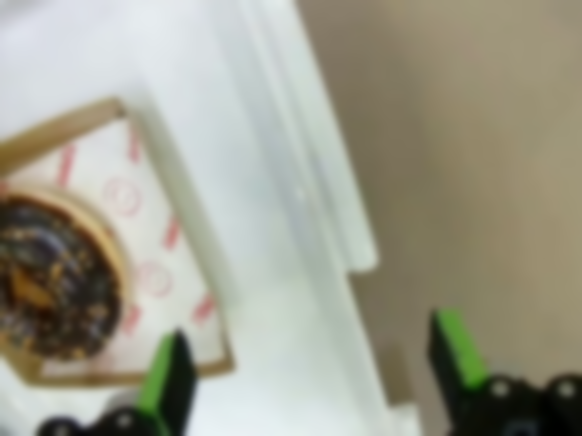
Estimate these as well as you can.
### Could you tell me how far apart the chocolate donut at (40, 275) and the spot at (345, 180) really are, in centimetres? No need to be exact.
~15 centimeters

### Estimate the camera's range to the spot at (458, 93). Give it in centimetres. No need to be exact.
~17 centimeters

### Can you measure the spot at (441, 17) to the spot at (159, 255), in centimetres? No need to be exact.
~17 centimeters

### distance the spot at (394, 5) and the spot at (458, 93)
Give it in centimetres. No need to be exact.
~5 centimeters

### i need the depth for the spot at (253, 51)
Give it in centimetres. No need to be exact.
~16 centimeters

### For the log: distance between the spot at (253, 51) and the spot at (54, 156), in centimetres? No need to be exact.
~10 centimeters

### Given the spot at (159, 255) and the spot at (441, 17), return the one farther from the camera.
The spot at (159, 255)

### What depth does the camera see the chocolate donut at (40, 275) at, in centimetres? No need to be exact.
~19 centimeters

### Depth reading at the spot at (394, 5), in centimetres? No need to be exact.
~16 centimeters

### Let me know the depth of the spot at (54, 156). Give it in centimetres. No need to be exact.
~18 centimeters

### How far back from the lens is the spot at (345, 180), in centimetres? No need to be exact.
~16 centimeters

